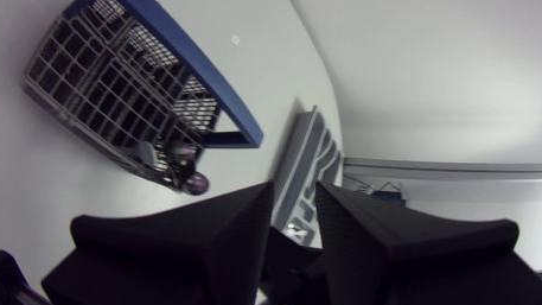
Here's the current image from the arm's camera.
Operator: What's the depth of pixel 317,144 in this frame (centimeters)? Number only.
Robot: 75.7
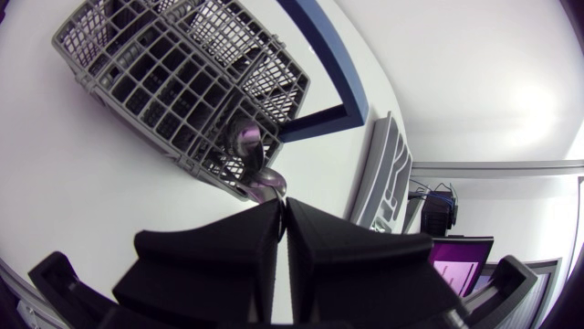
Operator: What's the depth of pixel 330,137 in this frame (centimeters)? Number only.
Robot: 43.4
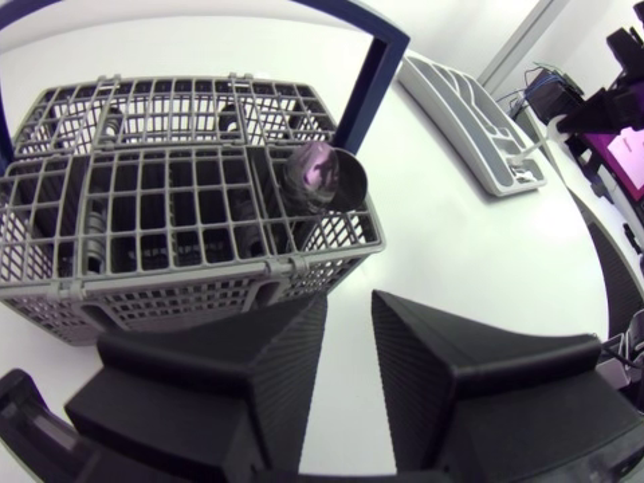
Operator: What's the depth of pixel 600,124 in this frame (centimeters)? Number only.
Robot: 18.2
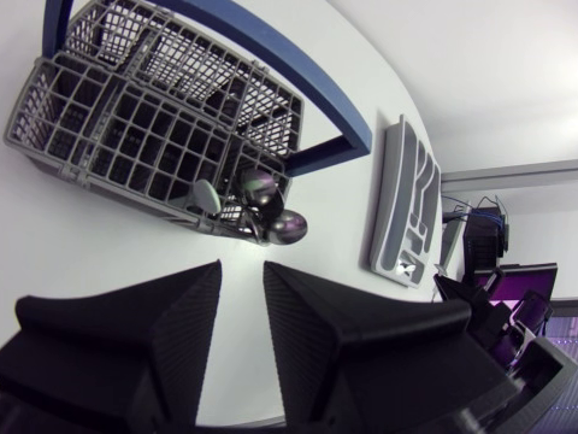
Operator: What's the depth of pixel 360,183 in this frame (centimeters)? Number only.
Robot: 52.3
